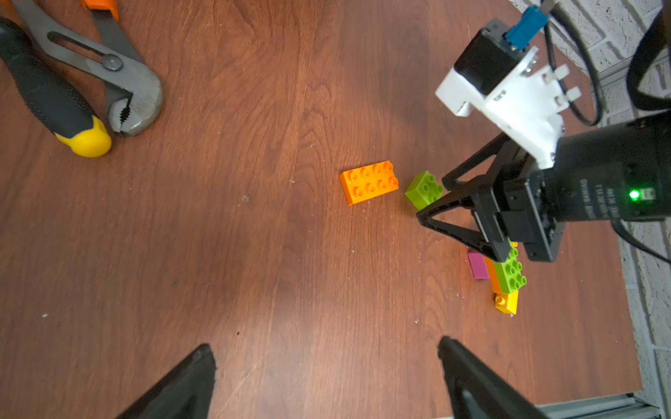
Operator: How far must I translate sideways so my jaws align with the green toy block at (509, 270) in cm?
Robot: right 22.1
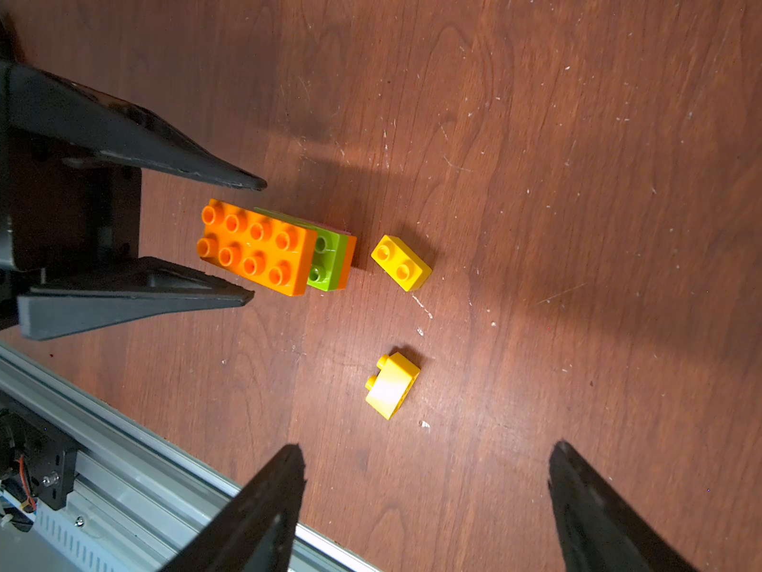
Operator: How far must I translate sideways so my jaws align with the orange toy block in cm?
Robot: left 7.6
